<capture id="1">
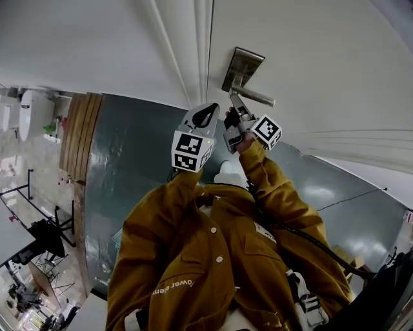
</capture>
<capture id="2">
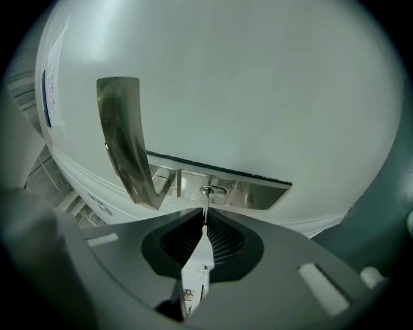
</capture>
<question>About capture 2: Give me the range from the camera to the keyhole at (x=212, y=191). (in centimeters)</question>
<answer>14.8</answer>
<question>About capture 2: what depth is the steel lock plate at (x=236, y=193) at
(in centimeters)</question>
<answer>14.4</answer>
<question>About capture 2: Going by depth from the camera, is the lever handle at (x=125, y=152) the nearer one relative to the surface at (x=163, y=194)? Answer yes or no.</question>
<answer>yes</answer>
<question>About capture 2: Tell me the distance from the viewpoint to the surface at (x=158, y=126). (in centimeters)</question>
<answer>11.6</answer>
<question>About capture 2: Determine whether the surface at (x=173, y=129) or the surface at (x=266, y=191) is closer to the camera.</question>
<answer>surface at (x=173, y=129)</answer>
